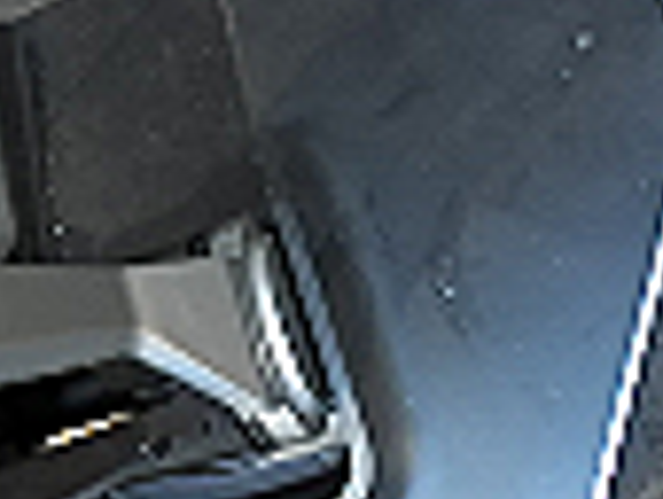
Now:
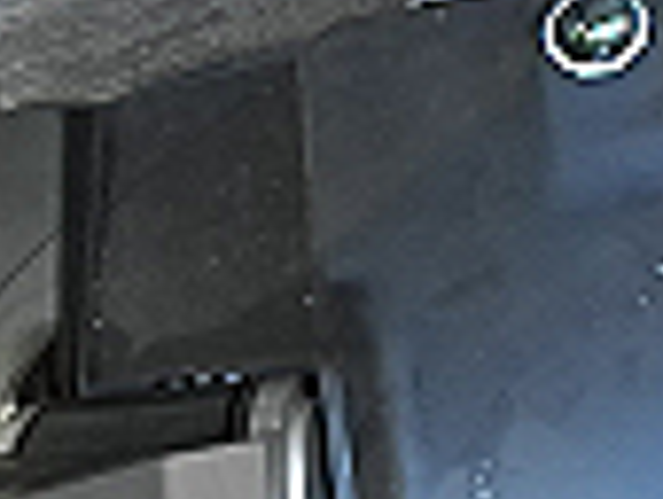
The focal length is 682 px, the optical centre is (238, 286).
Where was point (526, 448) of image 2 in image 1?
[481, 238]
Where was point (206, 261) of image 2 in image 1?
[150, 142]
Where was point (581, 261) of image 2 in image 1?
[503, 49]
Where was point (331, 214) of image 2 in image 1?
[260, 65]
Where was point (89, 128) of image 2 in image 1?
[10, 43]
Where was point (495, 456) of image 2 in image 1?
[454, 252]
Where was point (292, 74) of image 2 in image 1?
out of view
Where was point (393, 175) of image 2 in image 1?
[312, 12]
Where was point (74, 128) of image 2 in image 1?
out of view
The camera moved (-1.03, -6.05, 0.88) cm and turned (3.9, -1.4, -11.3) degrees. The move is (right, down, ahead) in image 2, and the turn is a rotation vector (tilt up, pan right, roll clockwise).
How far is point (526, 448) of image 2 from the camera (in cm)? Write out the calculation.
Match in image 1: (481, 238)
Lens distortion: small
Corrected for the turn = (481, 238) rotated by (-3.9, 1.4, 11.3) degrees = (500, 335)
Disparity in y = 335 - 448 = -113 px
Pixels from centre = 335 - 286 = 49 px
Depth = (focal length * move down - pixels from centre * move ahead) / disparity = (682 * (-6.05) - 49 * 0.88) / (-113) = (-4126.1 - 43.12) / (-113) = -4169.22 / (-113) = 36.9 cm
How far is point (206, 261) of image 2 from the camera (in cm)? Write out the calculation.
Match in image 1: (150, 142)
Lens distortion: small
Corrected for the turn = (150, 142) rotated by (-3.9, 1.4, 11.3) degrees = (193, 177)
Disparity in y = 177 - 261 = -84 px
Pixels from centre = 177 - 286 = -109 px
Depth = (focal length * move down - pixels from centre * move ahead) / disparity = (682 * (-6.05) - (-109) * 0.88) / (-84) = (-4126.1 - (-95.92)) / (-84) = -4030.18 / (-84) = 48.0 cm
